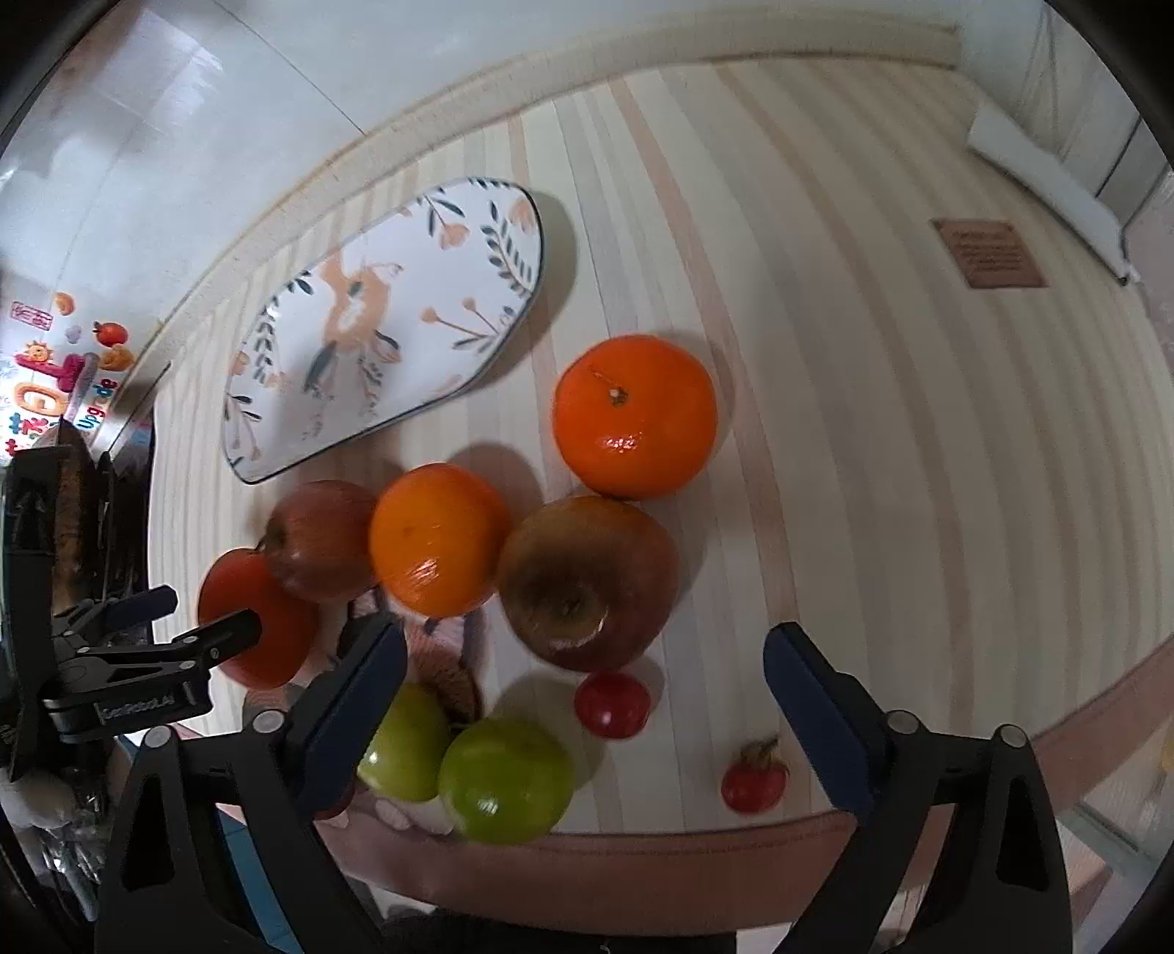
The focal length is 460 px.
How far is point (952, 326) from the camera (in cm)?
15.2
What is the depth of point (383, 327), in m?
0.24
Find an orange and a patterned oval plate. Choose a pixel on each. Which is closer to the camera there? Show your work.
Orange: pixel (633, 405), depth ≈ 14.6 cm
Patterned oval plate: pixel (389, 326), depth ≈ 24.2 cm
Comparison: 14.6 < 24.2
Closer: orange
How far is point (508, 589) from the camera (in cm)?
14.6
